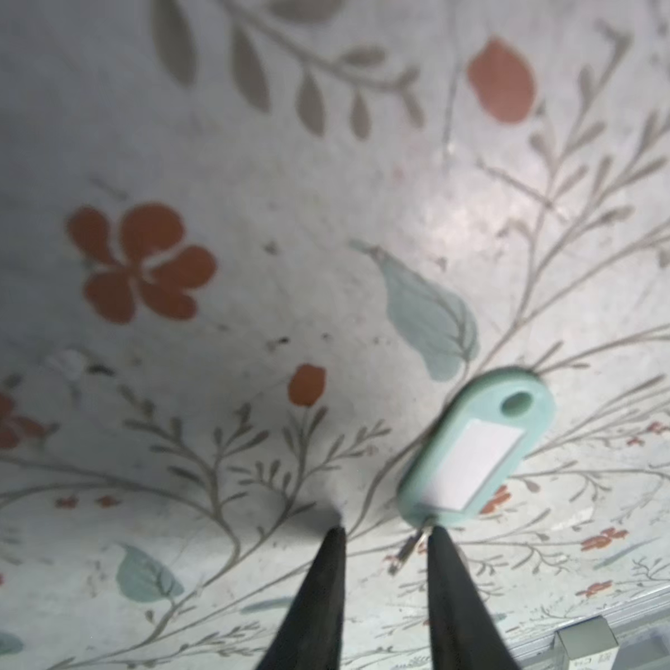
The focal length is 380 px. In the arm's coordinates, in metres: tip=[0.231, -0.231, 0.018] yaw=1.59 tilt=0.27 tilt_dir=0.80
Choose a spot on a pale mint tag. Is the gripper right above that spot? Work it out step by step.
Pale mint tag: pixel (478, 450)
Spot straight below the gripper: (375, 523)
Gap right in the image ≈ 0.024 m
Gap up in the image ≈ 0.027 m
Image right, in the arm's axes = (cos(yaw), sin(yaw)) = (cos(1.59), sin(1.59)) = (-0.019, 1.000)
Image up, in the arm's axes = (-sin(yaw), cos(yaw)) = (-1.000, -0.019)
Move = gap right × image right + gap up × image up = 0.024 × (-0.019, 1.000) + 0.027 × (-1.000, -0.019) = (-0.027, 0.023) m
Goal = tip + move = (0.231, -0.231) + (-0.027, 0.023) = (0.204, -0.208) m
Length of the move = √((-0.027)² + 0.023²) = 0.035 m
Lined up (within 0.02 m)? 0.035 ≥ 0.02, so no
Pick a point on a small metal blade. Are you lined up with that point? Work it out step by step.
Small metal blade: pixel (407, 550)
Spot straight below the gripper: (375, 523)
Gap right in the image ≈ 0.009 m
Gap up in the image ≈ -0.016 m
Image right, in the arm's axes = (cos(yaw), sin(yaw)) = (cos(1.59), sin(1.59)) = (-0.019, 1.000)
Image up, in the arm's axes = (-sin(yaw), cos(yaw)) = (-1.000, -0.019)
Move = gap right × image right + gap up × image up = 0.009 × (-0.019, 1.000) + (-0.016) × (-1.000, -0.019) = (0.016, 0.009) m
Goal = tip + move = (0.231, -0.231) + (0.016, 0.009) = (0.247, -0.222) m
Length of the move = √(0.016² + 0.009²) = 0.018 m
Lined up (within 0.02 m)? 0.018 < 0.02, so yes
